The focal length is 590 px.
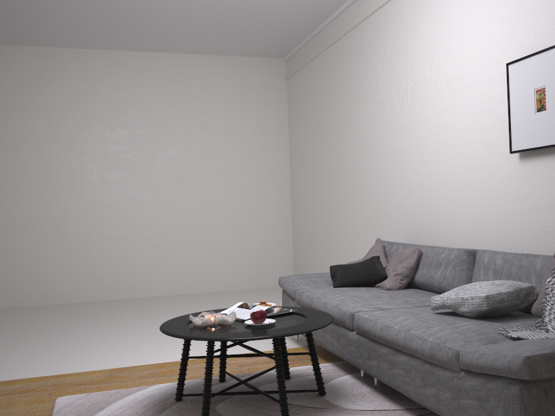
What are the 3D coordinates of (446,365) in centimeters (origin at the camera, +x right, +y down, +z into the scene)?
(72, 67, 249)

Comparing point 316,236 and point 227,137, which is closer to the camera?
point 316,236

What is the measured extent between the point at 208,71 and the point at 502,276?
18.6 ft

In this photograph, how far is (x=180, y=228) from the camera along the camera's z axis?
7.92 m

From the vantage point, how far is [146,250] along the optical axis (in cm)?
779

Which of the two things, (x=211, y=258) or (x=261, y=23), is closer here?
(x=261, y=23)

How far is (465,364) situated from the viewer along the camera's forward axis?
2.34 meters

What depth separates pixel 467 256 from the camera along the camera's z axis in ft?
12.2

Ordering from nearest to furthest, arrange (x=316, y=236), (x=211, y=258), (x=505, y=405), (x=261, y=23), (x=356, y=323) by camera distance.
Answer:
(x=505, y=405) → (x=356, y=323) → (x=261, y=23) → (x=316, y=236) → (x=211, y=258)

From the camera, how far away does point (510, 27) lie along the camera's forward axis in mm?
3749

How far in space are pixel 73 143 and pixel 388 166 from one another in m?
4.18

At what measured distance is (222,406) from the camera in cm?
314

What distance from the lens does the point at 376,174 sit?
5.71 metres

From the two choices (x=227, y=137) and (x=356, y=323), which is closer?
(x=356, y=323)

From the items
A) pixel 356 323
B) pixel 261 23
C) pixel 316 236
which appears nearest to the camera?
pixel 356 323

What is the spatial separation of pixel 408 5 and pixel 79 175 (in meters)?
4.64

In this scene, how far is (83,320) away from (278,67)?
4.30 meters

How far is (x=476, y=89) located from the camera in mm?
4118

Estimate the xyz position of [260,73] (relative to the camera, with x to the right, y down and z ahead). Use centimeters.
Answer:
(-24, -187, 826)

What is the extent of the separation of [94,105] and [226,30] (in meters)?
2.00

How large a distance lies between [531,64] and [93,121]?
18.6 ft

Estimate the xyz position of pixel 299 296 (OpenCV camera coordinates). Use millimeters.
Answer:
(167, 657, 4382)

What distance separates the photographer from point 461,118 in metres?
4.30
